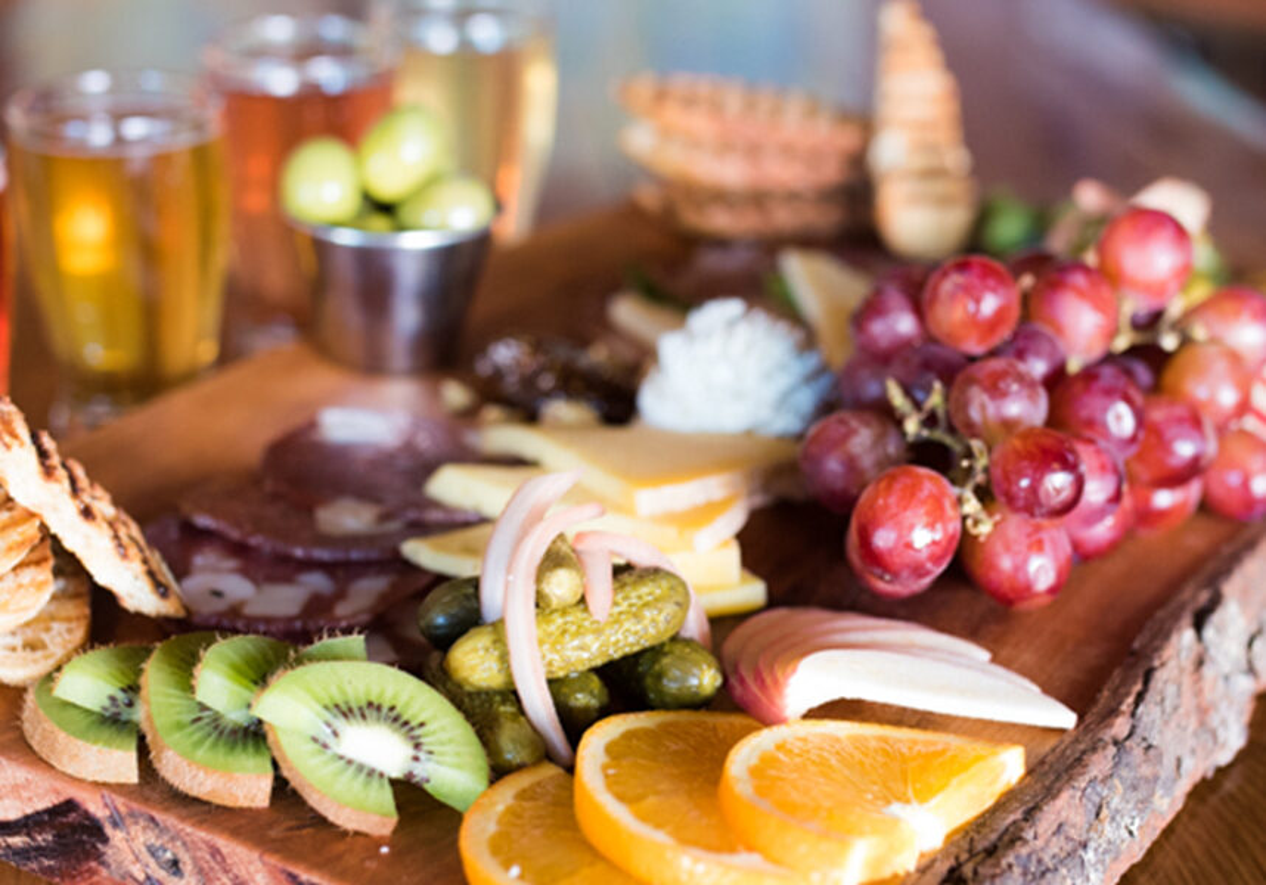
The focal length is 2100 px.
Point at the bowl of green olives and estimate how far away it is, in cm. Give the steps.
Pixel: (387, 241)
Endpoints: (378, 120), (399, 370)
Size in the image = sqrt((399 - 378)^2 + (370 - 120)^2) = 251 px
True size ≈ 6.9 cm
Depth = focal length * true size / size in the image = 2100 * 6.9 / 251 = 57.7 cm
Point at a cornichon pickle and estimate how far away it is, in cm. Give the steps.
Pixel: (577, 633)
Endpoints: (450, 674), (689, 598)
Size in the image = sqrt((689 - 450)^2 + (674 - 598)^2) = 251 px
True size ≈ 5.0 cm
Depth = focal length * true size / size in the image = 2100 * 5.0 / 251 = 41.8 cm
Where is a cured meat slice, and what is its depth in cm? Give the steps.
Pixel: (306, 525)
Endpoints: (179, 505), (477, 519)
Size in the image = sqrt((477 - 179)^2 + (519 - 505)^2) = 298 px
True size ≈ 7.0 cm
Depth = focal length * true size / size in the image = 2100 * 7.0 / 298 = 49.3 cm
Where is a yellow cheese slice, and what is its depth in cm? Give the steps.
Pixel: (477, 537)
Endpoints: (400, 549), (739, 567)
Size in the image = sqrt((739 - 400)^2 + (567 - 549)^2) = 339 px
True size ≈ 7.7 cm
Depth = focal length * true size / size in the image = 2100 * 7.7 / 339 = 47.7 cm
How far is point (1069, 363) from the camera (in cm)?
50.2
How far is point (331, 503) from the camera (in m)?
0.500
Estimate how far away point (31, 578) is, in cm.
41.7
